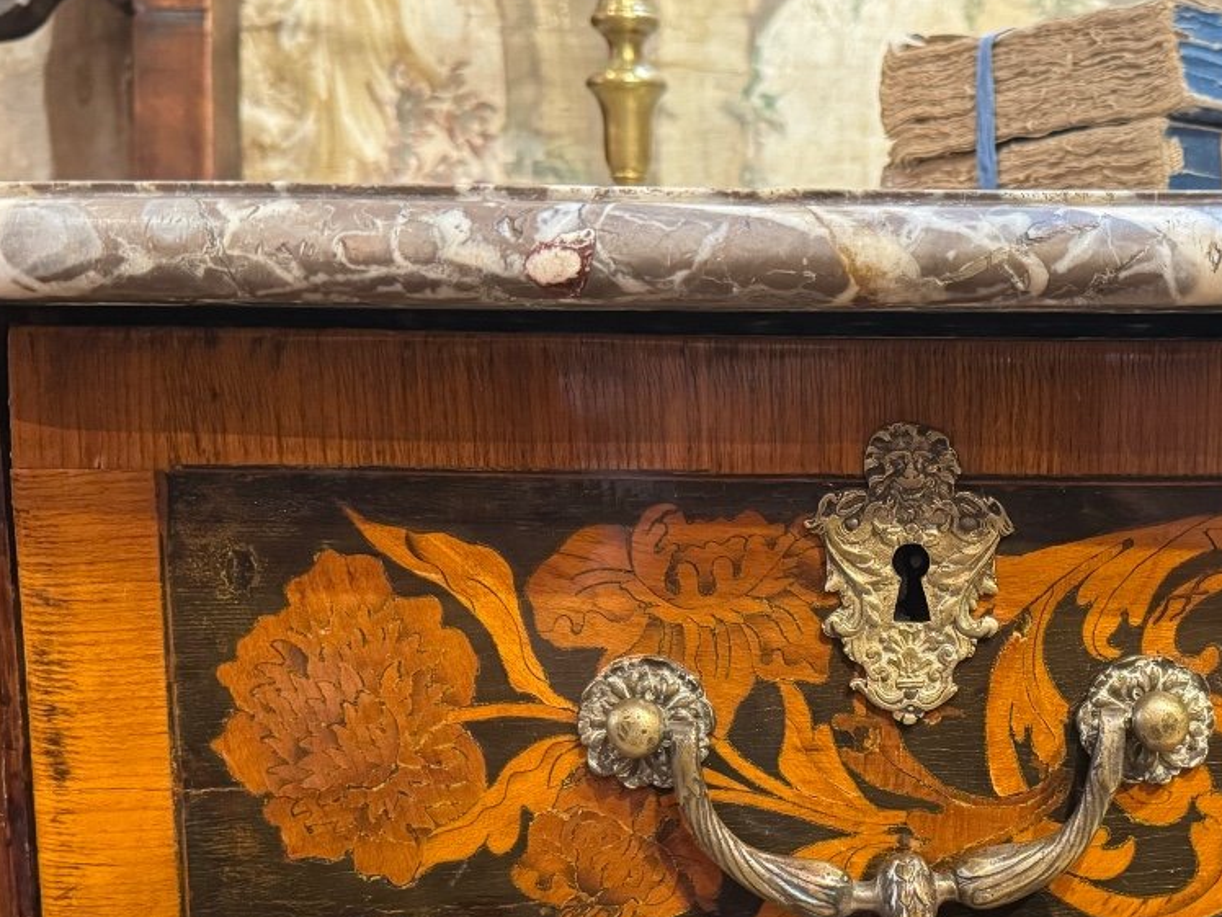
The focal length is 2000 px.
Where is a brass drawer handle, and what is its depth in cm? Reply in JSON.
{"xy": [905, 881], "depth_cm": 46.9}
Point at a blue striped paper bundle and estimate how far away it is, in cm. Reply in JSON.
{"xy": [1201, 161], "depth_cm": 59.2}
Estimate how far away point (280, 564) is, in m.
0.47
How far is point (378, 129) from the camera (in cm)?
79.9
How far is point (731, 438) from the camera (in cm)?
46.8
